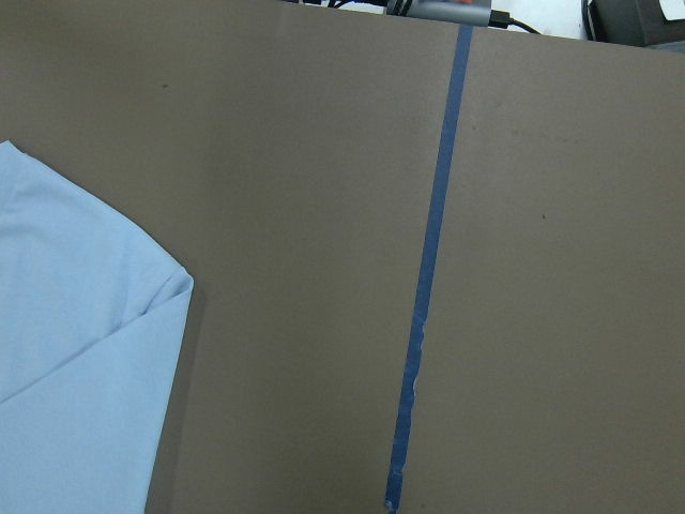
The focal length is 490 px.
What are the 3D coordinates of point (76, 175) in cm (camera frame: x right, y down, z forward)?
(-20.0, -6.0, 37.0)

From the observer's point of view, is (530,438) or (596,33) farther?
(596,33)

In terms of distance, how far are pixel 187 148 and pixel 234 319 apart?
13.3 centimetres

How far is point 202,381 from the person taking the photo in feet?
1.143

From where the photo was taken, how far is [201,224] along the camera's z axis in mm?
362

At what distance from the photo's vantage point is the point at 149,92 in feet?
1.232

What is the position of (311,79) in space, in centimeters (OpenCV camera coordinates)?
(-2.4, -13.2, 37.2)

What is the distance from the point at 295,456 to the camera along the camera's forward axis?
339 mm

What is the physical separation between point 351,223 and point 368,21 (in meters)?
0.156

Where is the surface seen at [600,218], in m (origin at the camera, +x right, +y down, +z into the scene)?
(0.183, -0.026, 0.352)

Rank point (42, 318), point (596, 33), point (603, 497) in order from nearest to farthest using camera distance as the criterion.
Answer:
1. point (603, 497)
2. point (42, 318)
3. point (596, 33)

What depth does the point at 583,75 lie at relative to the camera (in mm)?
365

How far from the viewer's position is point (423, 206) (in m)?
0.357

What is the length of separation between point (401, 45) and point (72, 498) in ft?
1.316

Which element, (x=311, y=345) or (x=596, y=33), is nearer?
(x=311, y=345)

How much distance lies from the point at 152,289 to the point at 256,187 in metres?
0.104

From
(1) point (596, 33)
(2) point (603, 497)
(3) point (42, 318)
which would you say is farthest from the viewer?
(1) point (596, 33)

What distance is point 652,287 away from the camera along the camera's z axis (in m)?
0.345

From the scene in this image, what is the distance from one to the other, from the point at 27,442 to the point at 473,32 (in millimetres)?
439

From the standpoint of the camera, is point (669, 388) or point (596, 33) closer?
point (669, 388)

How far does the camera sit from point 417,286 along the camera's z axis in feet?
1.150

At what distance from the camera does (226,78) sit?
375mm

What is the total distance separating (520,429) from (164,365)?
25.1 cm
